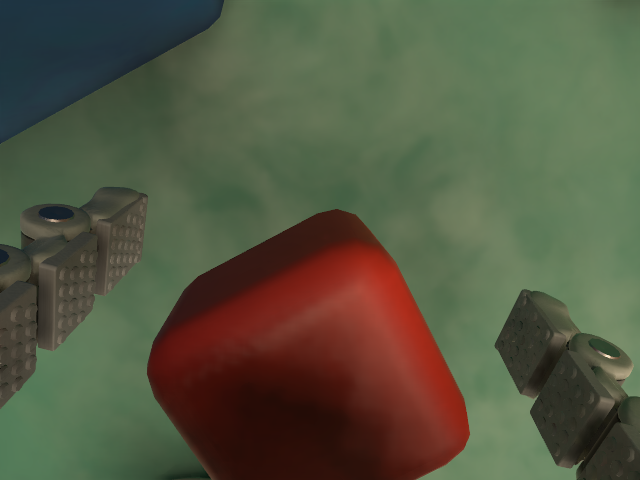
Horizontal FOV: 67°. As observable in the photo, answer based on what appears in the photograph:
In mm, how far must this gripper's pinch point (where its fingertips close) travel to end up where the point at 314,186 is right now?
61

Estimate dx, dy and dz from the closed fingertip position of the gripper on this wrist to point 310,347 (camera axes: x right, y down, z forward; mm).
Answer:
(-5, 5, -79)

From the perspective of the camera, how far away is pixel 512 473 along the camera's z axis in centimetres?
24.1

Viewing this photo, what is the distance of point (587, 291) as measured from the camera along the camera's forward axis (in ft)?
0.724

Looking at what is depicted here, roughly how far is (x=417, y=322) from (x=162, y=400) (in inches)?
1.60

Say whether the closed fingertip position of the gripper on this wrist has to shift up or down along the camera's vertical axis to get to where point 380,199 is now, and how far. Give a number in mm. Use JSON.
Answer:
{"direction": "up", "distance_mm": 27}

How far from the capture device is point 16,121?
170 millimetres

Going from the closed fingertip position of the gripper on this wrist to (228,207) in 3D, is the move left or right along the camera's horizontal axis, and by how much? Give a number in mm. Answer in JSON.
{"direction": "left", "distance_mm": 41}

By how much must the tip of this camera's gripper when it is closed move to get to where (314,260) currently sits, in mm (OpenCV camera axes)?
(-4, -7, -77)

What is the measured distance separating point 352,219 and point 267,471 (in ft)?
0.150

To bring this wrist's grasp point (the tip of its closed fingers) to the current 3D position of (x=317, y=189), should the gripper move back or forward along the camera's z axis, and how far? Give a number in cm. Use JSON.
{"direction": "forward", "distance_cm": 5.1}

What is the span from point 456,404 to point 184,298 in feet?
0.167

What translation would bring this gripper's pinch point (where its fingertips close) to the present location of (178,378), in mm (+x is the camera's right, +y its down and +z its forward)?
(-24, 10, -79)

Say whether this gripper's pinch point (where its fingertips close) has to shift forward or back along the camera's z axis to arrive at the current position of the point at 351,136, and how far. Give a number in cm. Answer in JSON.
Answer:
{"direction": "forward", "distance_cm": 4.7}

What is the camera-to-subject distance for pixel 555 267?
0.711ft

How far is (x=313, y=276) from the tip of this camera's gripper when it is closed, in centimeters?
7.9

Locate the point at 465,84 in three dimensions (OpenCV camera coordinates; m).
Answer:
(0.059, -0.063, 0.195)

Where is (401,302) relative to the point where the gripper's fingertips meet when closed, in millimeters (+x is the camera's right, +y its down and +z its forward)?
(9, -1, -77)

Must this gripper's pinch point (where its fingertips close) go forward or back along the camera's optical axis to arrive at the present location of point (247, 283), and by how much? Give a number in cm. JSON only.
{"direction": "back", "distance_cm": 7.3}

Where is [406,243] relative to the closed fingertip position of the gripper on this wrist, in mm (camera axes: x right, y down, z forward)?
(34, -9, 60)
